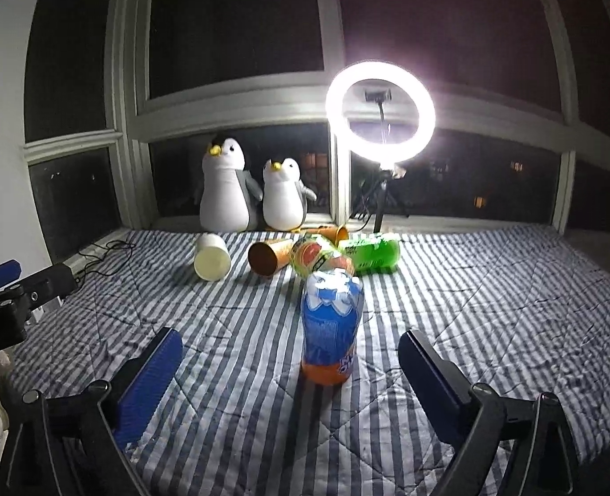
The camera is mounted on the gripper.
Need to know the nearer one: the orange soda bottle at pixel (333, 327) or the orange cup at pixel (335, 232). That's the orange soda bottle.
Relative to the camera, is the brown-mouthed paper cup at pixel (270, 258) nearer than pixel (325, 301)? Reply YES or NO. NO
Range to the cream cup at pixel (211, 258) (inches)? 20.0 inches from the camera.
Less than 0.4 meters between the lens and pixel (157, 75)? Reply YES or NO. NO
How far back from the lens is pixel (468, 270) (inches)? Depth: 20.2 inches.
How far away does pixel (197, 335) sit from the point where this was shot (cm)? 37.4 centimeters or so.
